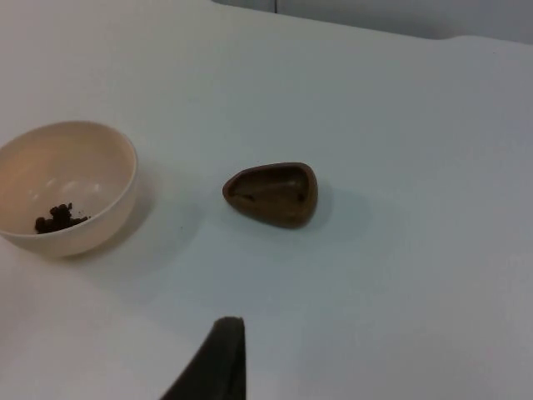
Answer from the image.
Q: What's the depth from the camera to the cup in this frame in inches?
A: About 20.3 inches
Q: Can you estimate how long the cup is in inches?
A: About 3.7 inches
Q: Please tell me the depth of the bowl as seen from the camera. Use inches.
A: About 21.0 inches
